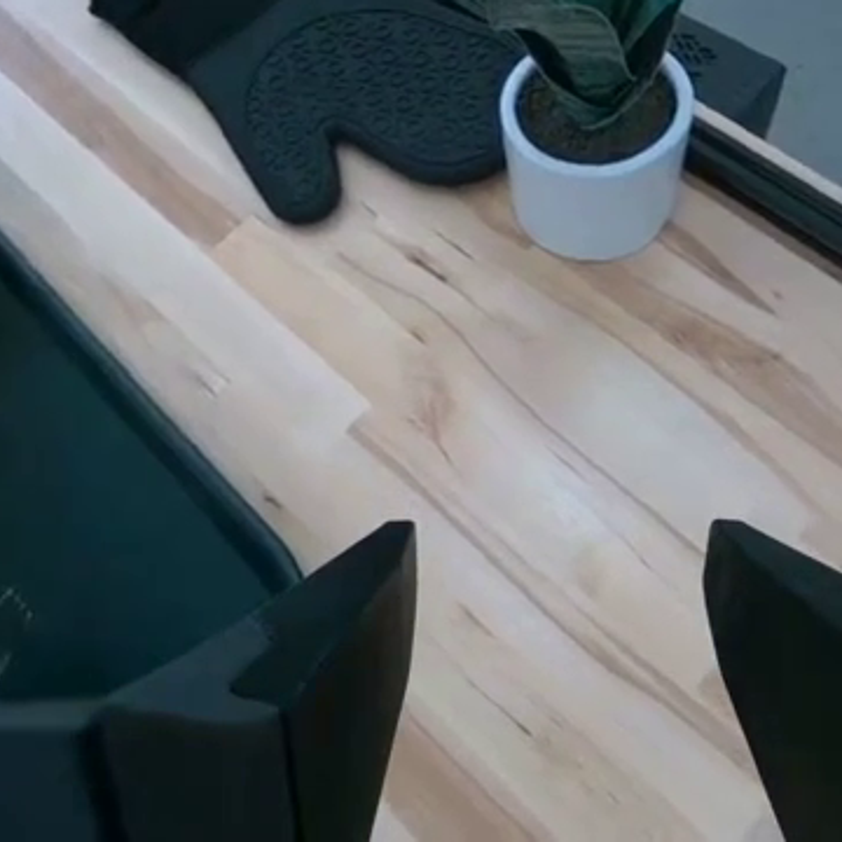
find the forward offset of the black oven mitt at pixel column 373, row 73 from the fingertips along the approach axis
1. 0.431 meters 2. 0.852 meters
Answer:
1
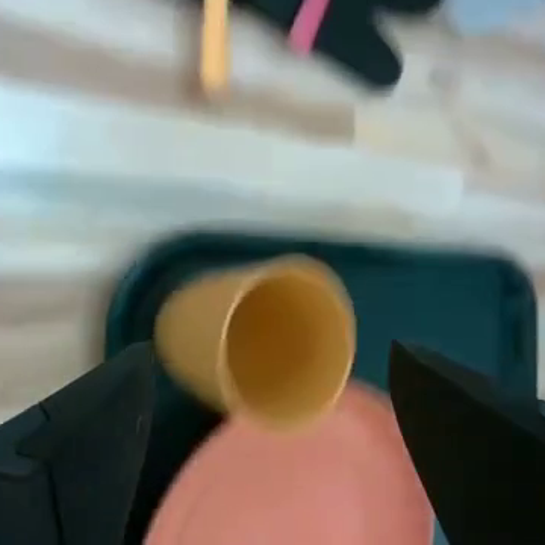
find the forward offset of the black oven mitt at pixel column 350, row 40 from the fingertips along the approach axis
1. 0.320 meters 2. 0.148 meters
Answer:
1
